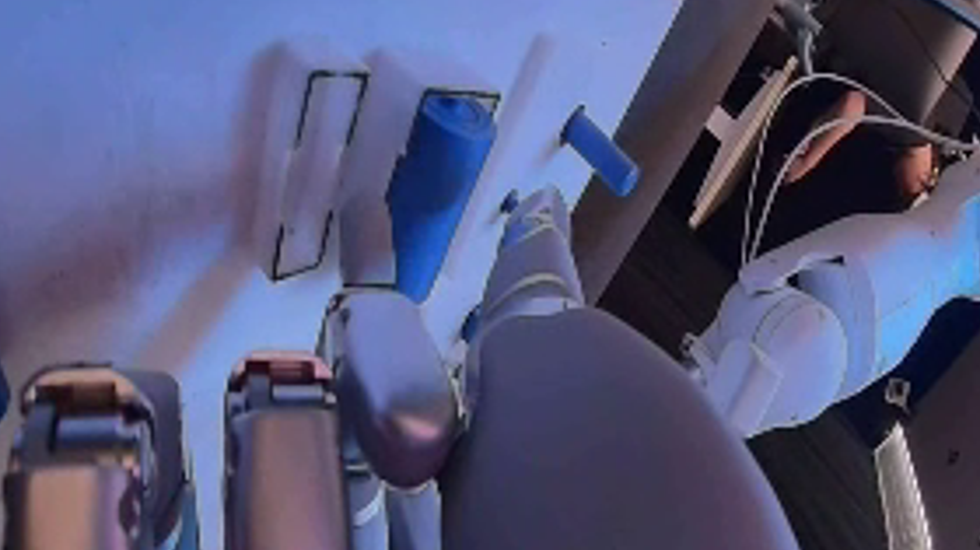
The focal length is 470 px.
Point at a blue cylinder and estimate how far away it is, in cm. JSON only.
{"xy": [449, 141], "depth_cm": 13.1}
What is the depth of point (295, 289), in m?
0.164
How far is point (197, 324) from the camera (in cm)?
13.5
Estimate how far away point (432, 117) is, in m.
0.128
